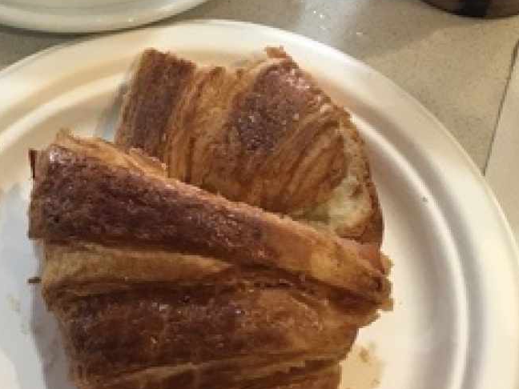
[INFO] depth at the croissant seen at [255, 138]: 45.3 centimetres
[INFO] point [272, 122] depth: 45.6 centimetres
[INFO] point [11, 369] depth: 44.1 centimetres
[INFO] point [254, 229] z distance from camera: 41.8 centimetres
